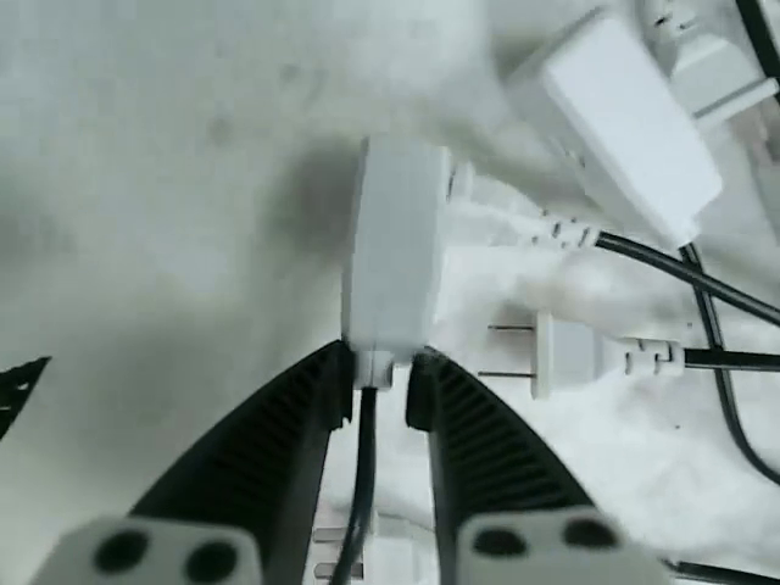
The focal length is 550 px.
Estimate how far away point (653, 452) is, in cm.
16.6
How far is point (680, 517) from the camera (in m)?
0.170
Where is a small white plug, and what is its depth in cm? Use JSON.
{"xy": [372, 367], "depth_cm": 13.1}
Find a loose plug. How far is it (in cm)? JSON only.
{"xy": [573, 354], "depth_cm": 14.2}
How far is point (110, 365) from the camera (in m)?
0.169
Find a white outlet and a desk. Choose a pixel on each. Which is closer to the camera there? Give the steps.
White outlet: at (393, 244), depth ~ 13.3 cm
Desk: at (184, 146), depth ~ 15.6 cm
Comparison: 13.3 < 15.6
Closer to the camera: white outlet
